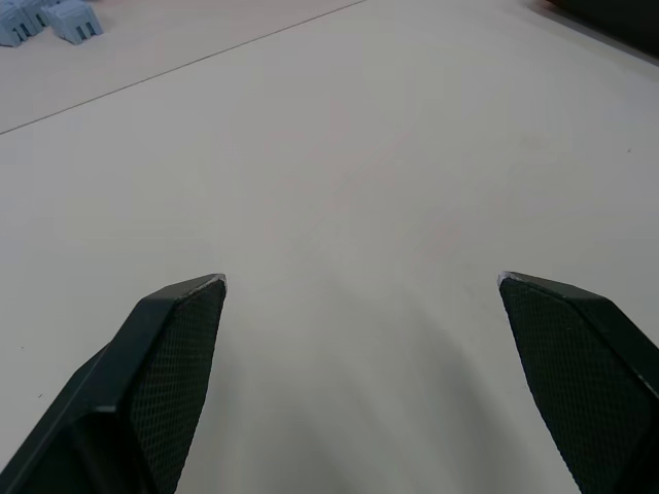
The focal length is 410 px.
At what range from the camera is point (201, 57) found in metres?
0.25

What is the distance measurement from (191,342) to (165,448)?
0.74 inches

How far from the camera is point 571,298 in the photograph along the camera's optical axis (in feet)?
0.24

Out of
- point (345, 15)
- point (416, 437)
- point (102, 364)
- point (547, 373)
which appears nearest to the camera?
point (102, 364)

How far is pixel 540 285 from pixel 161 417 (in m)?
0.08

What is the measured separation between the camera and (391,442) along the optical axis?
4.24 inches

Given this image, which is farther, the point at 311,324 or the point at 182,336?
the point at 311,324

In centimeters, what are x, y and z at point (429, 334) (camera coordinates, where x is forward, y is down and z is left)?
(12.5, 2.8, -3.2)

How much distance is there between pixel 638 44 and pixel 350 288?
239 mm

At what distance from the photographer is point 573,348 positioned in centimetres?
7.2

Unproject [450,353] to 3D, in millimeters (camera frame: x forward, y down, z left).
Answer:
(121, 32, -37)

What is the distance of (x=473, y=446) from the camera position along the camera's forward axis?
0.10 meters

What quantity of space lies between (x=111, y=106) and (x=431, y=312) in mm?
205

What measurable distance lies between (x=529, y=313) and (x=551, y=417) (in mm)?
21

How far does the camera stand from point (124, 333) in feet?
0.21

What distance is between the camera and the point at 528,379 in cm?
8.9

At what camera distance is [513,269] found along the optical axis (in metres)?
0.13

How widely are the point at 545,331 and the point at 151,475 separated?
0.246 ft

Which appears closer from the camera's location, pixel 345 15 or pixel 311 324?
pixel 311 324

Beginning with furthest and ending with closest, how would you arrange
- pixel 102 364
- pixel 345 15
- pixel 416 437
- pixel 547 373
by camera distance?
pixel 345 15 → pixel 416 437 → pixel 547 373 → pixel 102 364

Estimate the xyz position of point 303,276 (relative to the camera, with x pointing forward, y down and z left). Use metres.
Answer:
(0.141, 0.011, 0.009)

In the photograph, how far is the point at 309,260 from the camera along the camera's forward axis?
0.15 metres

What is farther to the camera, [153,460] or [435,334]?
[435,334]
